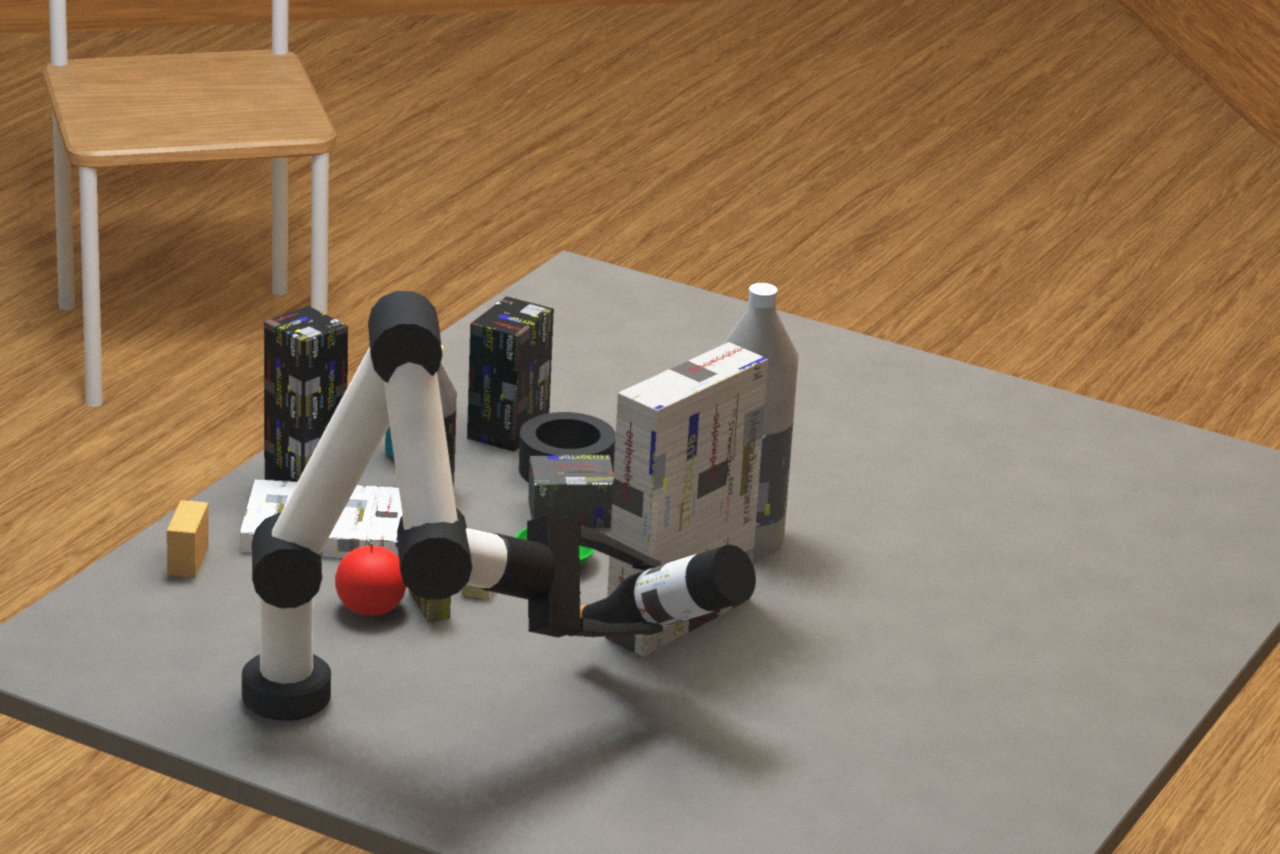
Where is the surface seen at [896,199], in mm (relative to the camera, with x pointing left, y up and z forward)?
(-500, 443, 6578)

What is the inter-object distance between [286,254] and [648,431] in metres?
2.667

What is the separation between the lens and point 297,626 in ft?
11.138

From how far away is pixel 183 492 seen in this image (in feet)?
17.658

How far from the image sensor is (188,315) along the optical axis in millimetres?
5959

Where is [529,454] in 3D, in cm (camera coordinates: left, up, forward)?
(12.7, -3.2, 388.4)

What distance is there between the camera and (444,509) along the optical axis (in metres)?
3.246

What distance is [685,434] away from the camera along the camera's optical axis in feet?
11.435

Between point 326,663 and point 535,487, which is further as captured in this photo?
point 535,487

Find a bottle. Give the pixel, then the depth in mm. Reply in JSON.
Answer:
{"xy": [679, 589], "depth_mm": 3385}

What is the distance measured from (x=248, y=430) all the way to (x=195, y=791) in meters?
1.075

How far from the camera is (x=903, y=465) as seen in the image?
13.079ft

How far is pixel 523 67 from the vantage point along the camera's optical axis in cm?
710.5

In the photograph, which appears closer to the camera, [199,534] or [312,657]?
[312,657]

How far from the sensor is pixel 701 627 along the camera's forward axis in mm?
3630

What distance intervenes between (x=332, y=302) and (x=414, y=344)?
2811 mm

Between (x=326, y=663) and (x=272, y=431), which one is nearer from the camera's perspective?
(x=326, y=663)

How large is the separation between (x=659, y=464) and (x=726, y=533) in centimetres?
17.3
